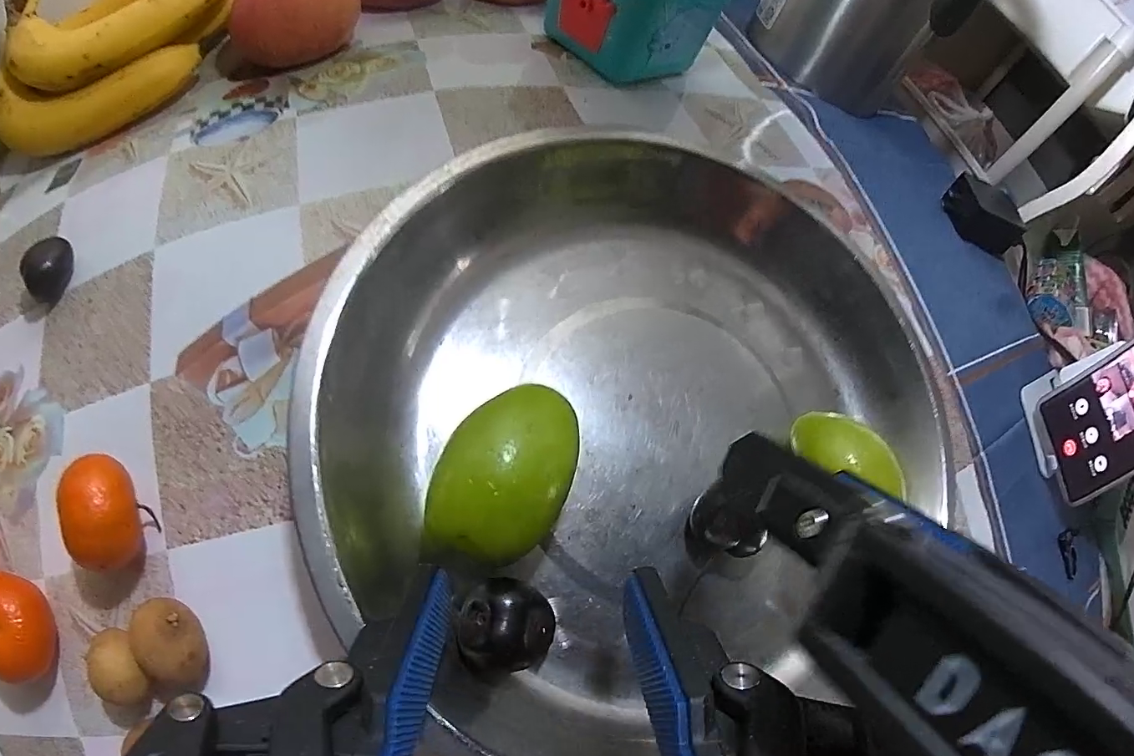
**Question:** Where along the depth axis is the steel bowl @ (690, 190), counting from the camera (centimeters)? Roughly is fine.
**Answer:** 18 centimeters.

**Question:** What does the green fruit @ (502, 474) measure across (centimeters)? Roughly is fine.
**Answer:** 4 centimeters.

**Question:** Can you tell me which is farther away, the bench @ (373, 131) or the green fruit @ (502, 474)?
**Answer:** The bench.

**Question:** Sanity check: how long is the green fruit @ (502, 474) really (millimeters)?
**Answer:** 51 millimeters.

